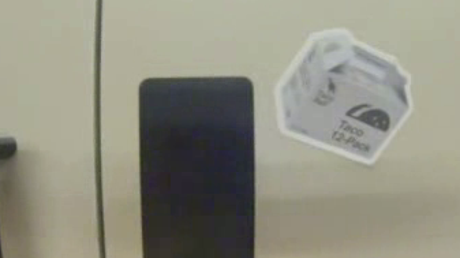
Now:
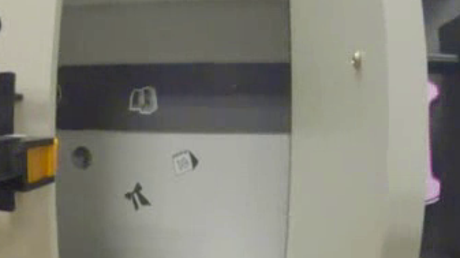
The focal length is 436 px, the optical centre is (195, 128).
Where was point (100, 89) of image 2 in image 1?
hidden
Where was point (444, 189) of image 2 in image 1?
out of view
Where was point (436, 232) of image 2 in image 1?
out of view
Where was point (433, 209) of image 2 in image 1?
out of view
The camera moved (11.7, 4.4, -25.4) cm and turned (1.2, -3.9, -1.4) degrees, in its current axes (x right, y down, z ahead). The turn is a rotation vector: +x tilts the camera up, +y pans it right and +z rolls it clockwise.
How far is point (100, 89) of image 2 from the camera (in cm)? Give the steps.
Match in image 1: hidden, so can't triangulate
Estimated depth ≈ 70.7 cm
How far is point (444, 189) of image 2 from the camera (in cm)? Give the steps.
Match in image 1: out of view, so can't triangulate
Estimated depth ≈ 86.4 cm
